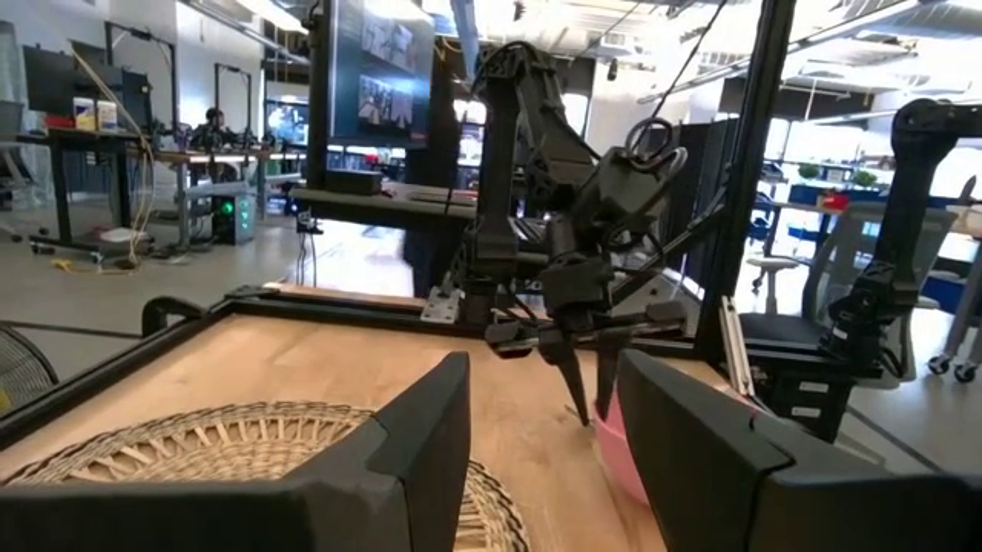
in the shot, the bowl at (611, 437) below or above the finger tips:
below
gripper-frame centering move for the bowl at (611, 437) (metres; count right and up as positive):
(0.09, -0.21)
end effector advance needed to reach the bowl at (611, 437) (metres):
0.25
